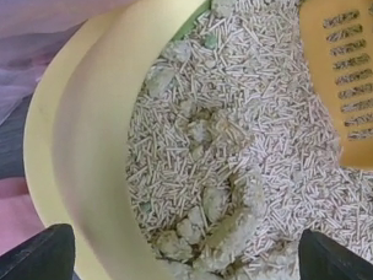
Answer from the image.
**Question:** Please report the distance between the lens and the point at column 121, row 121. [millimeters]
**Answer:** Approximately 135 millimeters.

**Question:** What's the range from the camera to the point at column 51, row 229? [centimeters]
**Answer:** Approximately 13.7 centimeters.

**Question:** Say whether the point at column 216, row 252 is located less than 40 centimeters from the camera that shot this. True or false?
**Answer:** True.

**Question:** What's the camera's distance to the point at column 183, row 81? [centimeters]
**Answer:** Approximately 26.9 centimeters.

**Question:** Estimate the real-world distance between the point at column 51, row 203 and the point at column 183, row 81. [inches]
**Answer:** Approximately 4.1 inches.

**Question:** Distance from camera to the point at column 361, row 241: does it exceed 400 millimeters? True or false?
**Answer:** False.

